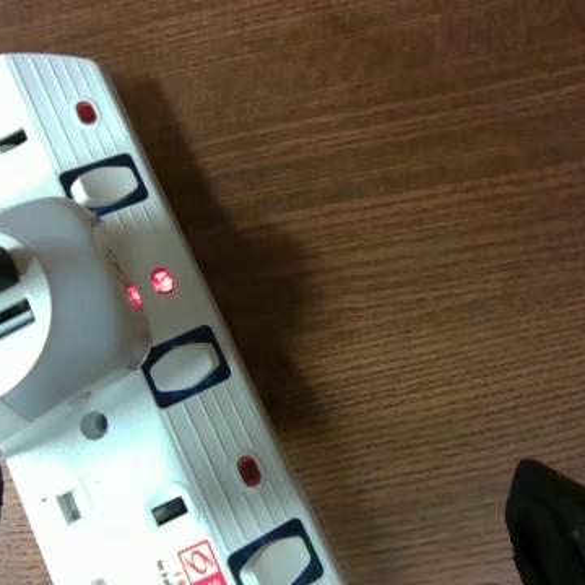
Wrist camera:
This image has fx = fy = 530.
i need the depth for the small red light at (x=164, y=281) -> approx. 14.0 centimeters
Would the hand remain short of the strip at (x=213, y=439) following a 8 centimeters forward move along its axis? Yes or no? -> no
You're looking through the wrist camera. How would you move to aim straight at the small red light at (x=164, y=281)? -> left: 2.4 centimeters and up: 1.5 centimeters
